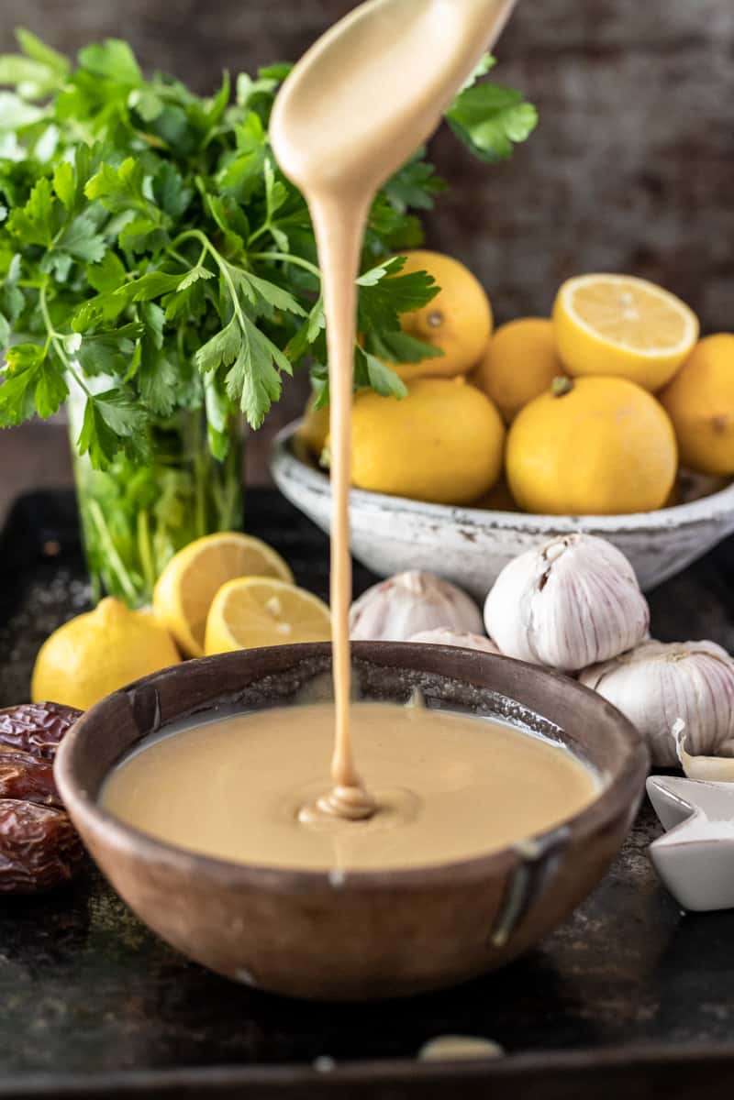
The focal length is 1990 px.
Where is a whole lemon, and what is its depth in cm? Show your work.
Pixel: (591, 450)
Endpoints: (507, 458), (674, 441)
Span in pixels = sqrt((674 - 507)^2 + (458 - 441)^2) = 168 px
Actual span ≈ 6.6 cm
Depth = focal length * actual span / span in pixels = 1990 * 6.6 / 168 = 78.2 cm
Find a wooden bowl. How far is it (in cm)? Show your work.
Pixel: (354, 907)
Endpoints: (82, 836), (628, 827)
Span in pixels = sqrt((628 - 82)^2 + (836 - 827)^2) = 546 px
Actual span ≈ 14.9 cm
Depth = focal length * actual span / span in pixels = 1990 * 14.9 / 546 = 54.3 cm
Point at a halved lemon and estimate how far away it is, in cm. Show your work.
Pixel: (623, 329)
Endpoints: (553, 312), (693, 346)
Span in pixels = sqrt((693 - 553)^2 + (346 - 312)^2) = 144 px
Actual span ≈ 5.9 cm
Depth = focal length * actual span / span in pixels = 1990 * 5.9 / 144 = 81.5 cm
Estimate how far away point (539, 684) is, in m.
0.619
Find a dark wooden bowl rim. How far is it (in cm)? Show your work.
Pixel: (372, 879)
Endpoints: (64, 796), (645, 752)
Span in pixels = sqrt((645 - 64)^2 + (796 - 752)^2) = 583 px
Actual span ≈ 16.1 cm
Depth = focal length * actual span / span in pixels = 1990 * 16.1 / 583 = 55.0 cm
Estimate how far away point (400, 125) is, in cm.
57.1
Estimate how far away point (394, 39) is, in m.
0.591
